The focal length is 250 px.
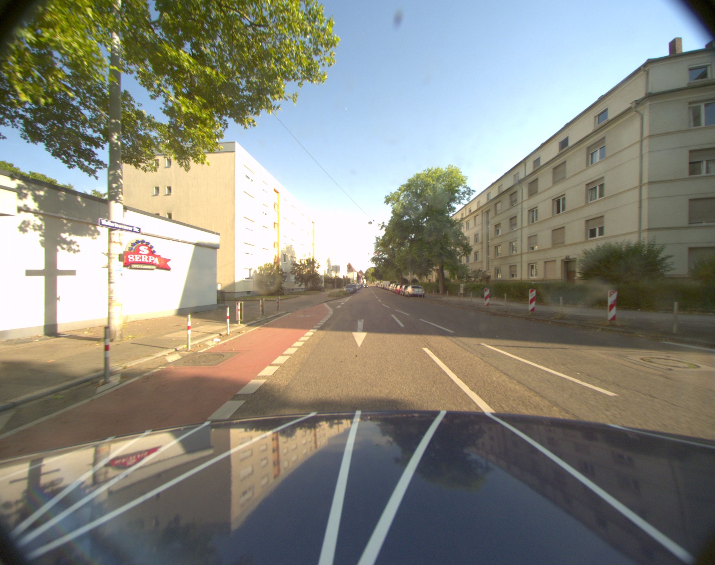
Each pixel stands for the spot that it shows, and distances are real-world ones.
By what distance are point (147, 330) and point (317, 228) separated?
4844cm

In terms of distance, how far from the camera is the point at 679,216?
15.7 meters

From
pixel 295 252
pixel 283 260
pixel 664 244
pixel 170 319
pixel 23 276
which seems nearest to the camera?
pixel 23 276

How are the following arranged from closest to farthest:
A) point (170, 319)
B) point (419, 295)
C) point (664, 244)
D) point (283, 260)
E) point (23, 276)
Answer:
point (23, 276) → point (170, 319) → point (664, 244) → point (419, 295) → point (283, 260)

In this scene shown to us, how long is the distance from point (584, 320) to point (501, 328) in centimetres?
435

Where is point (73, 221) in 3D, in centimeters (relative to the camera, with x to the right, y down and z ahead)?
(-893, -200, 785)

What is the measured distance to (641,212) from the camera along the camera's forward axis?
654 inches

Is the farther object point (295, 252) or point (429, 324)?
point (295, 252)

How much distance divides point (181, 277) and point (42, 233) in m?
5.03

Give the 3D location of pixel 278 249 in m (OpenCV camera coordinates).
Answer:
(-11.48, -5.10, 35.83)

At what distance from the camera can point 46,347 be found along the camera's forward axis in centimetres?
665

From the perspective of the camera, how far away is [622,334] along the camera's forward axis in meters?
7.62

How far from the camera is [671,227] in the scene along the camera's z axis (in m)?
15.9

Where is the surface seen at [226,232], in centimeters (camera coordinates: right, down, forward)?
(-1321, -527, 2514)

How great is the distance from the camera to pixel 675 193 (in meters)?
15.8

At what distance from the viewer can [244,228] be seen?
27112 millimetres

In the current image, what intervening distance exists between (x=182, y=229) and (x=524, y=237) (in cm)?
3248

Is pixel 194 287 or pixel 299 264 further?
pixel 299 264

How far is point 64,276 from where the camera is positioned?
25.4 feet

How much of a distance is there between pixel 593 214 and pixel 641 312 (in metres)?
11.9

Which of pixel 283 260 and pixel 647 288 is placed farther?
pixel 283 260

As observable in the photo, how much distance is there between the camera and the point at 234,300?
23241 millimetres

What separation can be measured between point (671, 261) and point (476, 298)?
1241 cm
